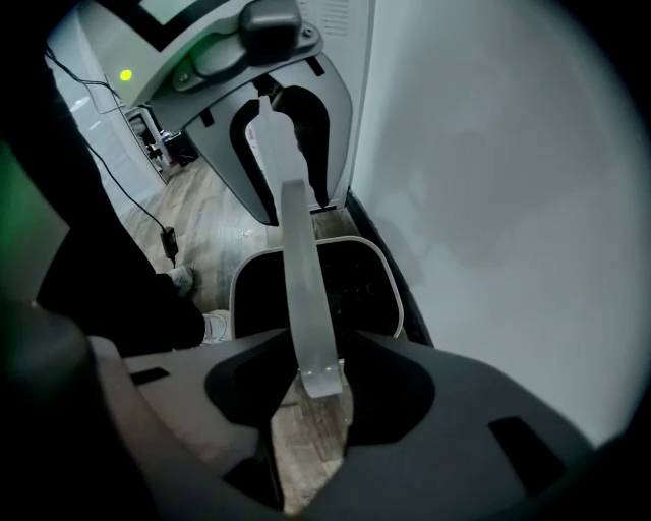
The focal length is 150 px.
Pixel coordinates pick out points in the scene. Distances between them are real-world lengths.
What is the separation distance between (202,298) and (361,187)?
2.256 ft

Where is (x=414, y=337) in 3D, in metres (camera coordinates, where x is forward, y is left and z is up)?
(0.369, -0.250, -0.222)

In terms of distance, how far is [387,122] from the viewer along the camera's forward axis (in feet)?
0.87

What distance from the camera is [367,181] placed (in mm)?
443

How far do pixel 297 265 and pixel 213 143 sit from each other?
0.313 feet

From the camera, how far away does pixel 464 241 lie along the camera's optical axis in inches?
7.72

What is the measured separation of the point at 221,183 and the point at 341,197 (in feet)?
2.42

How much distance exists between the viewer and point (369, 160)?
1.286 ft

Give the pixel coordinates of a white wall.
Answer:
[487,183]

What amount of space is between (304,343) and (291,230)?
7.9 centimetres

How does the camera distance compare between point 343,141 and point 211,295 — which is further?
point 211,295

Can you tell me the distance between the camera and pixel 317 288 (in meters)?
0.10

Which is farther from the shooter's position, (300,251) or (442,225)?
(442,225)

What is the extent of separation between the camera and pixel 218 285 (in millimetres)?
483

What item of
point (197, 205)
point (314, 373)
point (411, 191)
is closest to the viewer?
point (314, 373)

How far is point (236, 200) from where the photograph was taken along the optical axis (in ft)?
2.24

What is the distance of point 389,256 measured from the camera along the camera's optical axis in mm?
445

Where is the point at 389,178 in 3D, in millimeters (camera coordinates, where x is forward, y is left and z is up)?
(342, -158, 200)
